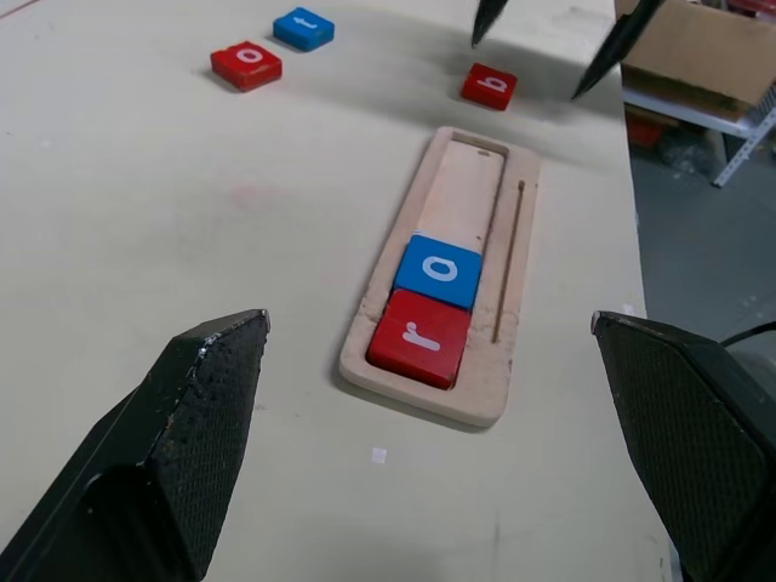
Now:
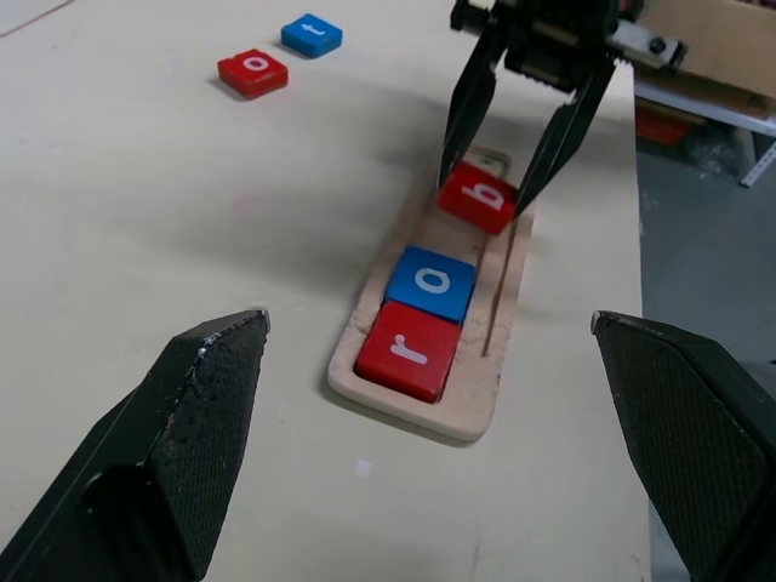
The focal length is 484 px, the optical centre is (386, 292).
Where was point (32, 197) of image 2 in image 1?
[21, 188]
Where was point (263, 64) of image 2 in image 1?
[257, 57]
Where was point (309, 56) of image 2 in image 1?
[302, 49]
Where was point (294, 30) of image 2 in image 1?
[286, 24]
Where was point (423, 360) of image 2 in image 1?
[436, 347]
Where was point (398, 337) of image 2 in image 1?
[409, 325]
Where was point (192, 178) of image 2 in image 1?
[189, 169]
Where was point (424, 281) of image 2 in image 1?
[432, 270]
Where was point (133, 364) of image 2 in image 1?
[137, 356]
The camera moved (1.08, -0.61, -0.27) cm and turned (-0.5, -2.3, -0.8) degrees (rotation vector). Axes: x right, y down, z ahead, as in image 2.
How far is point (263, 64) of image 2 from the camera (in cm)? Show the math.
Same point in image 1: (257, 57)
Lens distortion: small
Corrected for the turn = (257, 57) rotated by (0.5, 2.3, 0.8) degrees = (280, 52)
Disparity in x = 280 - 263 = 17 px
Pixels from centre = 280 - 386 = -106 px
Depth = (focal length * move right - pixels from centre * move ahead) / disparity = (484 * 1.08 - (-106) * (-0.27)) / 17 = (522.72 - 28.62) / 17 = 494.1 / 17 = 29.1 cm
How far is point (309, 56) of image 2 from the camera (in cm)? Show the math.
Same point in image 1: (302, 49)
Lens distortion: small
Corrected for the turn = (302, 49) rotated by (0.5, 2.3, 0.8) degrees = (325, 44)
Disparity in x = 325 - 309 = 16 px
Pixels from centre = 325 - 386 = -61 px
Depth = (focal length * move right - pixels from centre * move ahead) / disparity = (484 * 1.08 - (-61) * (-0.27)) / 16 = (522.72 - 16.47) / 16 = 506.25 / 16 = 31.6 cm
